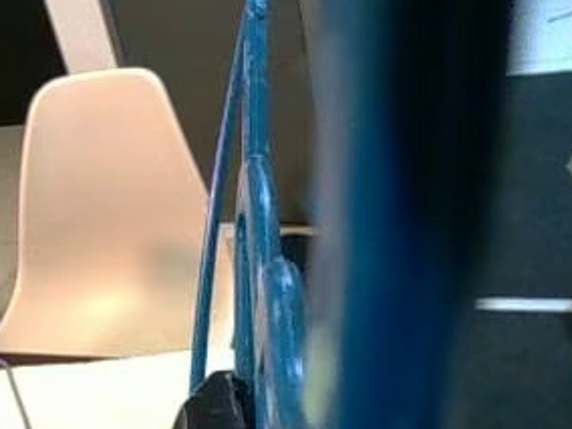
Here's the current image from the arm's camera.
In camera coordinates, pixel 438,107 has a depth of 5 centimetres.
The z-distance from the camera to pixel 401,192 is 5 centimetres.
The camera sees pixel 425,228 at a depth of 5 centimetres.
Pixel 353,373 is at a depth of 6 centimetres.
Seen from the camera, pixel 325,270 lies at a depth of 6 centimetres.
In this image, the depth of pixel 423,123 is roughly 5 centimetres.
